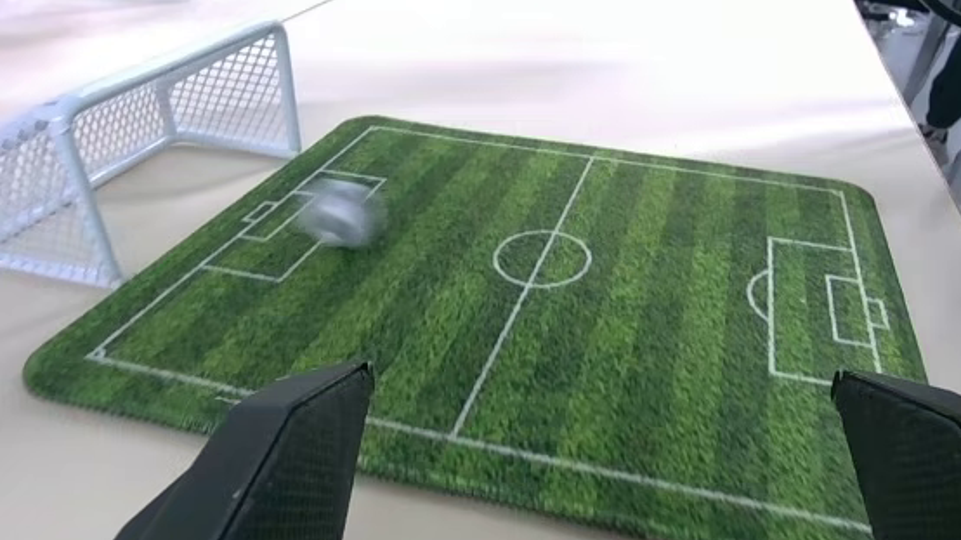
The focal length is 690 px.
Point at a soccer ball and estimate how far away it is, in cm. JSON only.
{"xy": [349, 212], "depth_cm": 23.6}
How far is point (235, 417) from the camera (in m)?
0.076
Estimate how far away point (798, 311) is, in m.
0.210
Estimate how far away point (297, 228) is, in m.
0.241
